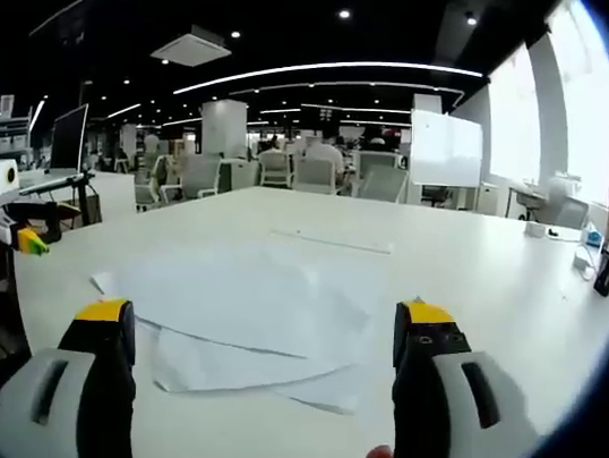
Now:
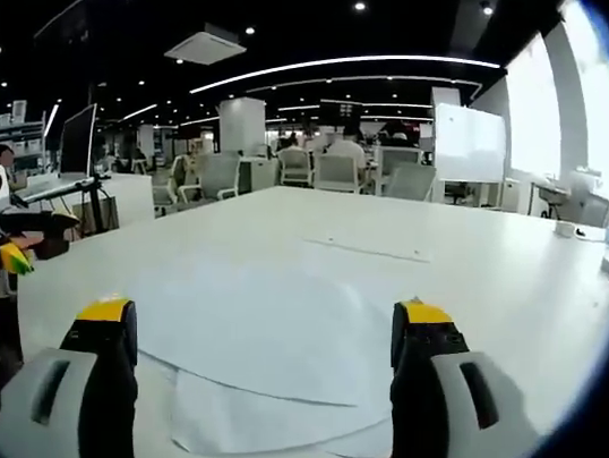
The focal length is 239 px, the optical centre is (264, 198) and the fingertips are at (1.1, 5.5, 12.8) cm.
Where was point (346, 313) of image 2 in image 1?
[316, 293]
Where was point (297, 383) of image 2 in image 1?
[261, 339]
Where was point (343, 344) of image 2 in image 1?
[307, 313]
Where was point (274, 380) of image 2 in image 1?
[241, 335]
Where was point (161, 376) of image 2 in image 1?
[145, 333]
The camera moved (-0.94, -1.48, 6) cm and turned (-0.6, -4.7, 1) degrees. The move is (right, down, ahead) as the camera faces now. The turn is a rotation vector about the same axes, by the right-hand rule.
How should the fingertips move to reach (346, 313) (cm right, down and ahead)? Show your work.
In image 1: (316, 293)
Lens distortion: too large to triangulate
Depth ≈ 27.0 cm
Right of the camera ≈ 10.7 cm
Down from the camera ≈ 14.9 cm
Offset = (right, down, depth) - fingertips = (10.7, 14.9, 27.0) - (1.1, 5.5, 12.8) = (9.6, 9.4, 14.2) cm
Between the fingers? no
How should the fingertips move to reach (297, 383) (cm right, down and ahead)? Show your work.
In image 1: (261, 339)
Lens distortion: too large to triangulate
Depth ≈ 16.9 cm
Right of the camera ≈ 3.0 cm
Down from the camera ≈ 17.1 cm
Offset = (right, down, depth) - fingertips = (3.0, 17.1, 16.9) - (1.1, 5.5, 12.8) = (1.9, 11.6, 4.1) cm
Between the fingers? no
